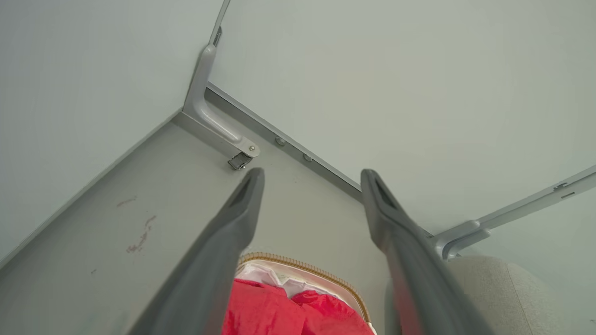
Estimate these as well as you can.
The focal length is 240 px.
The clothing at (286, 320) or the point at (288, 162): which one is farther away from the camera?
[A] the clothing at (286, 320)
[B] the point at (288, 162)
Answer:
B
The point at (469, 147) or the point at (199, 80): which one is farther away from the camera?
[A] the point at (199, 80)
[B] the point at (469, 147)
Answer:
B
The point at (133, 168) or the point at (316, 119): which one is farther away from the camera?
[A] the point at (133, 168)
[B] the point at (316, 119)
Answer:
B
